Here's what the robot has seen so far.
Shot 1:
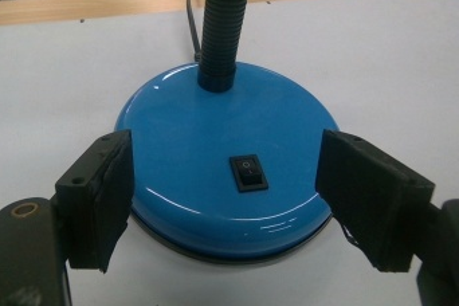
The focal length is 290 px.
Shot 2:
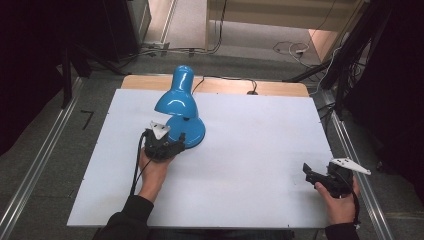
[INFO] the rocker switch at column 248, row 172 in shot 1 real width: 1.4 centimeters.
